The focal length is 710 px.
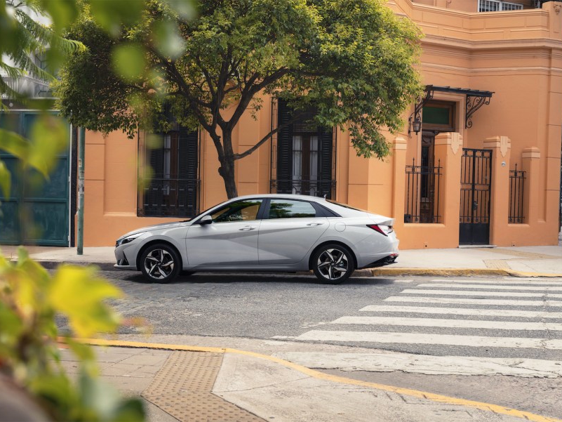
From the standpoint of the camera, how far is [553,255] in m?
17.9

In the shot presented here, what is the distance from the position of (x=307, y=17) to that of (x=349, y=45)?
1.00m

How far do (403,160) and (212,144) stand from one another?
4944 mm

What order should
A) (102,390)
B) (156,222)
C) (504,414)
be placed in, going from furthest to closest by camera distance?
(156,222)
(504,414)
(102,390)

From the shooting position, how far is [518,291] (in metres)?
11.6

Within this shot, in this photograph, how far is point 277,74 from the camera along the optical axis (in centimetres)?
1518

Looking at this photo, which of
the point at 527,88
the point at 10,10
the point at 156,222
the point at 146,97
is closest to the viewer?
the point at 10,10

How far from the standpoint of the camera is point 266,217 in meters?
12.5

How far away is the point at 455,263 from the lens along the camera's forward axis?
50.1 feet

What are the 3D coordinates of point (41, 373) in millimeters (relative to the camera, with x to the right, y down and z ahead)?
(-290, 196, 864)

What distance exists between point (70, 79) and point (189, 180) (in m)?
4.65

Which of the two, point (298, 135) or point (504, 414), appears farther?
point (298, 135)

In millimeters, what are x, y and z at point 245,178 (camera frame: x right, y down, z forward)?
(-897, -825, 18231)

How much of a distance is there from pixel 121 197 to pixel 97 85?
14.0ft

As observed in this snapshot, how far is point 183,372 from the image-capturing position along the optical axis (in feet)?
19.2

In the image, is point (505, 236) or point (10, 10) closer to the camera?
point (10, 10)

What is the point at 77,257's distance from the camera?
15.4 m

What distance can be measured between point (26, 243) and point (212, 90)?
45.8 ft

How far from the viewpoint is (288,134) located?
18359mm

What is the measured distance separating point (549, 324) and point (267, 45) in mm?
7276

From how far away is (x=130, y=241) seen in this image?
40.6 ft

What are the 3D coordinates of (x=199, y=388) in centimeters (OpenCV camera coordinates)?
(-61, 134, 539)

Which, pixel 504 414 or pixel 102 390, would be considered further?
pixel 504 414
